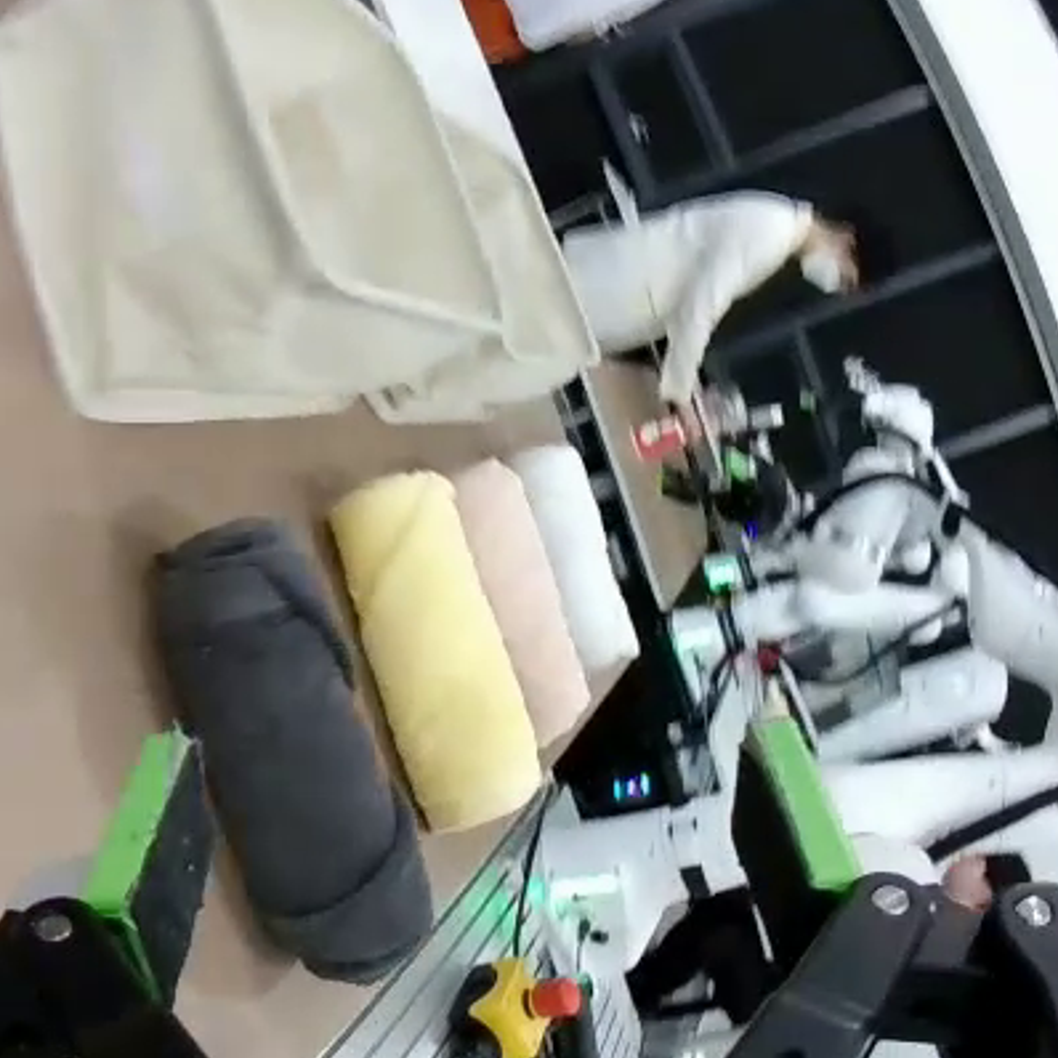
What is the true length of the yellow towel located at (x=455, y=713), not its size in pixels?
~8.2 inches
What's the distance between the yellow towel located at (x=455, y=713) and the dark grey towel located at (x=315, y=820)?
~7.0 inches
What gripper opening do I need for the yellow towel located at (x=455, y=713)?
~3.0 inches
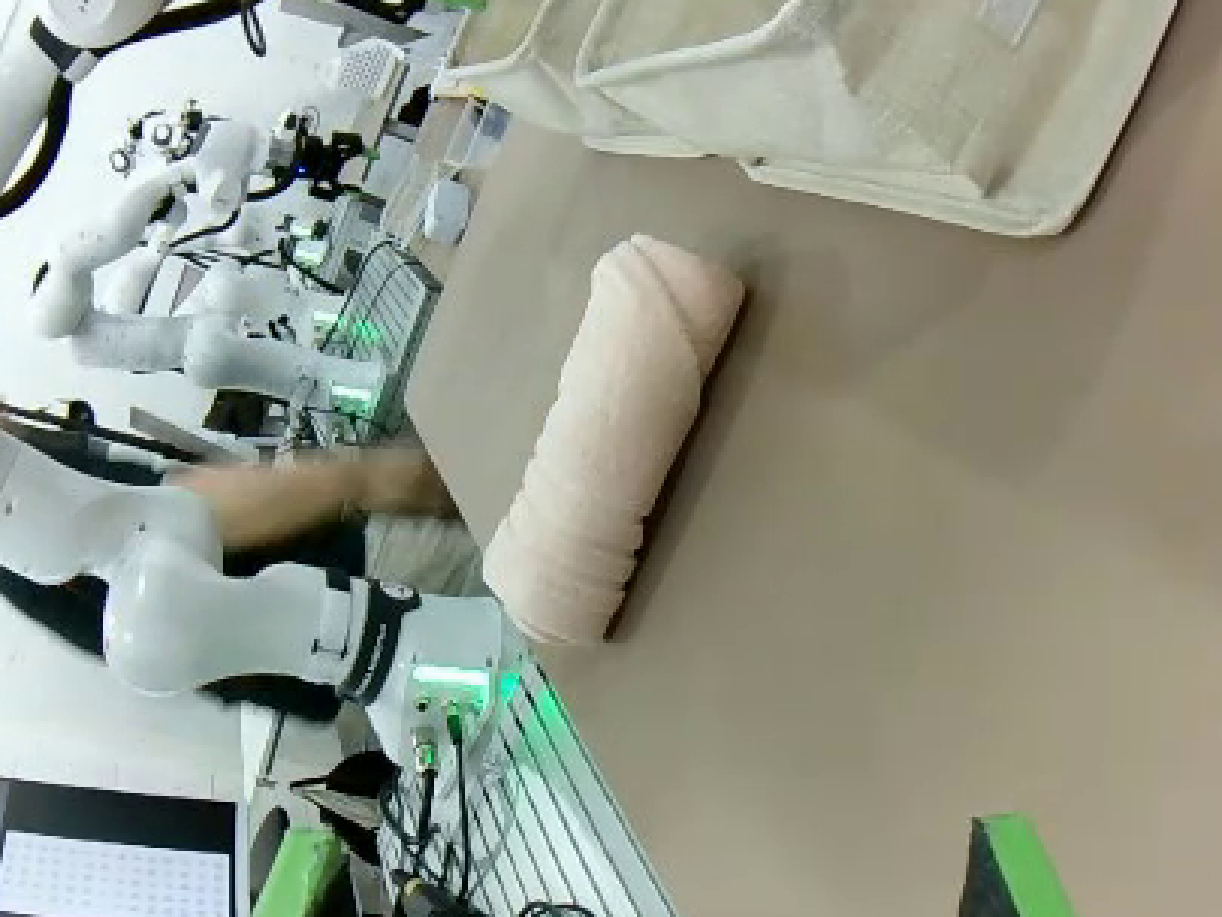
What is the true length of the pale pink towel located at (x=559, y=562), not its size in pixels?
~8.3 inches
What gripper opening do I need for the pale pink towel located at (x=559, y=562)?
~2.6 inches
